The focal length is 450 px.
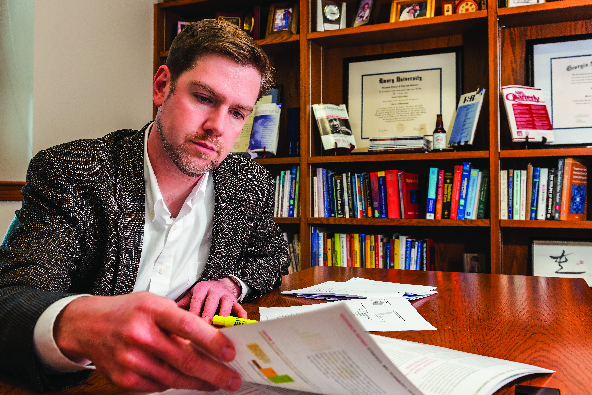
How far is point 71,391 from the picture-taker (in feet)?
1.69

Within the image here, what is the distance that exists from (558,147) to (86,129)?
8.01 ft

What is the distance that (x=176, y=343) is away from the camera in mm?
427

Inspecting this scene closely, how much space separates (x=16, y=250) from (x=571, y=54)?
2528 millimetres

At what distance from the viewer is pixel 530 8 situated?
214 centimetres

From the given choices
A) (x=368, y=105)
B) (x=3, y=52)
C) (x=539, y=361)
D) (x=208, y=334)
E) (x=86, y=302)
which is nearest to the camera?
(x=208, y=334)

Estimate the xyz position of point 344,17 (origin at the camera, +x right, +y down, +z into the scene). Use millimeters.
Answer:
(275, -1022, 2559)

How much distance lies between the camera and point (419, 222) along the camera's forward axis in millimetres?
2294

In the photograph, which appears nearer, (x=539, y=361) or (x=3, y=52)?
(x=539, y=361)

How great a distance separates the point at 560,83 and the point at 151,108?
7.72 feet

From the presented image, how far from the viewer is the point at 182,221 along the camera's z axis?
110 centimetres

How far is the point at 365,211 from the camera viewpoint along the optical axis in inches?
96.9

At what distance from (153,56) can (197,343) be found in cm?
285

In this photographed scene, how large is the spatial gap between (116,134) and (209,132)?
0.26m

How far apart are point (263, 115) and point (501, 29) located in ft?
4.49

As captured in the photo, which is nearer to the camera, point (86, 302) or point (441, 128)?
point (86, 302)

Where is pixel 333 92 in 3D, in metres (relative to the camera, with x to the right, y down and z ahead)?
(0.23, -0.64, 2.75)

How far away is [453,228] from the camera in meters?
2.49

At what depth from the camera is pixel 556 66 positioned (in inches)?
90.4

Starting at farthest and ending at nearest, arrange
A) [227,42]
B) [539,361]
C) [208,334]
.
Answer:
1. [227,42]
2. [539,361]
3. [208,334]

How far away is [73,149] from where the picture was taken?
0.95m

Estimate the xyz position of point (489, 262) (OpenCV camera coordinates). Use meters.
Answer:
(0.98, 0.33, 2.33)

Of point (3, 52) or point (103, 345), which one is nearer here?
point (103, 345)
